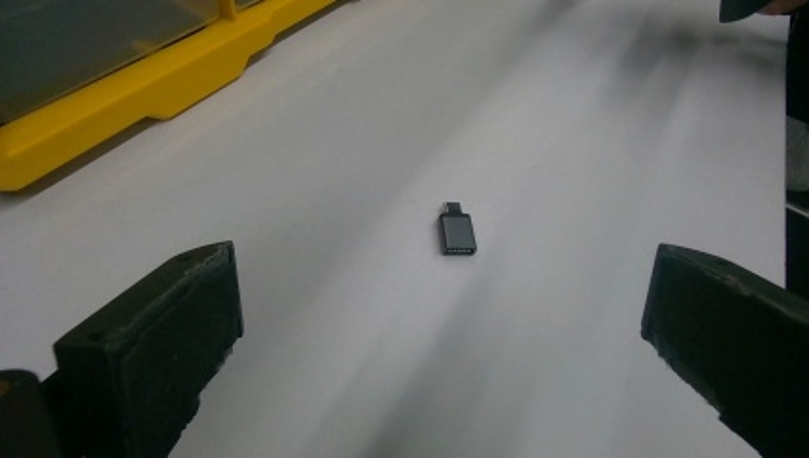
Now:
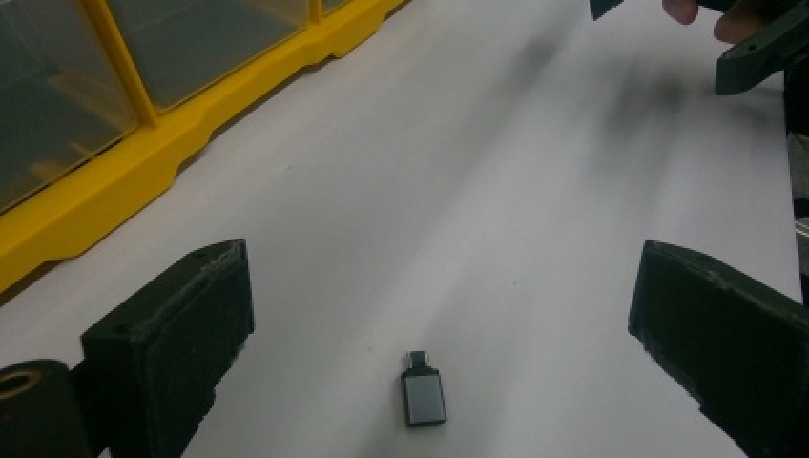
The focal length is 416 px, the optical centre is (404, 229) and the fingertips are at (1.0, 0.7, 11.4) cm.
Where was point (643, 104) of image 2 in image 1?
[657, 46]
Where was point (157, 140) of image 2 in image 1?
[234, 30]
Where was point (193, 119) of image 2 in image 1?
[264, 17]
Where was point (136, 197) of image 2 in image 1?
[214, 78]
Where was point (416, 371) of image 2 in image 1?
[452, 214]
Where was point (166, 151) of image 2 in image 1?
[241, 41]
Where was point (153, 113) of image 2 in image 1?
[233, 8]
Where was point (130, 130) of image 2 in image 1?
[213, 19]
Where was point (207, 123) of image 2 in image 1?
[274, 23]
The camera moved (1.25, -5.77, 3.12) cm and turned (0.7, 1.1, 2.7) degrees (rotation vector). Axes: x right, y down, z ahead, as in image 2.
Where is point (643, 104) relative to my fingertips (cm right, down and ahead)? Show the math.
In image 1: (657, 46)
Lens distortion: small
With the camera's turn undone = (657, 46) rotated by (-0.7, -1.1, -2.7) degrees = (636, 43)
Shift in y = 43 - 104 = -61 px
Pixels from centre = 43 - 229 = -186 px
Depth = (focal length × move down - pixels from centre × move ahead) / shift = (416 × (-5.77) - (-186) × 3.12) / (-61) = (-2400.32 - (-580.32)) / (-61) = -1820 / (-61) = 29.8 cm
Right of the camera ≈ 17.3 cm
Down from the camera ≈ -9.1 cm
Offset = (right, down, depth) - fingertips = (17.3, -9.1, 29.8) - (1.0, 0.7, 11.4) = (16.3, -9.8, 18.4) cm
If I closed now, would that point be between the fingertips? no
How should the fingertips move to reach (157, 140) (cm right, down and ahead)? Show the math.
In image 1: (234, 30)
Lens distortion: small
With the camera's turn undone = (234, 30) rotated by (-0.7, -1.1, -2.7) degrees = (216, 43)
Shift in y = 43 - 140 = -97 px
Pixels from centre = 43 - 229 = -186 px
Depth = (focal length × move down - pixels from centre × move ahead) / shift = (416 × (-5.77) - (-186) × 3.12) / (-97) = (-2400.32 - (-580.32)) / (-97) = -1820 / (-97) = 18.8 cm
Right of the camera ≈ -11.3 cm
Down from the camera ≈ -4.1 cm
Offset = (right, down, depth) - fingertips = (-11.3, -4.1, 18.8) - (1.0, 0.7, 11.4) = (-12.3, -4.8, 7.4) cm
If I closed now, would that point be between the fingertips? no
